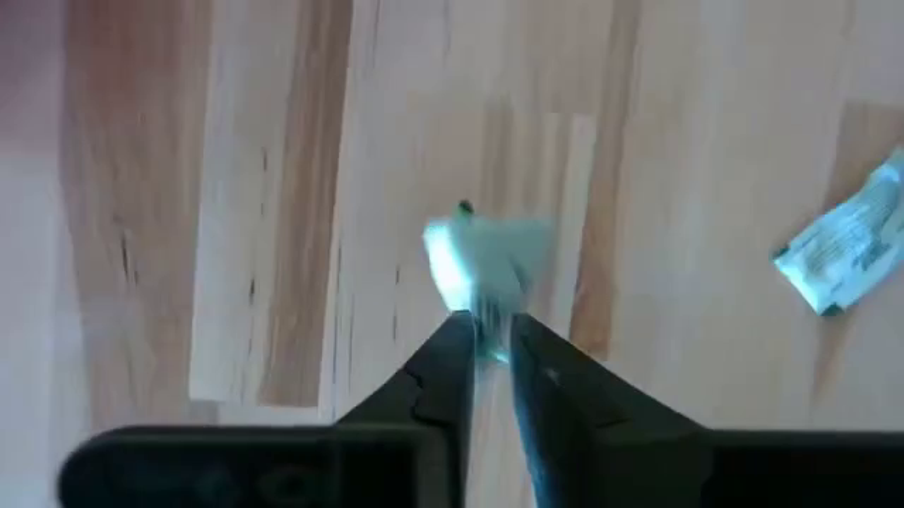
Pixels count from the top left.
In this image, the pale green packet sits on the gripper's right.
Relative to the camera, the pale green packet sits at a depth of 168 millimeters.
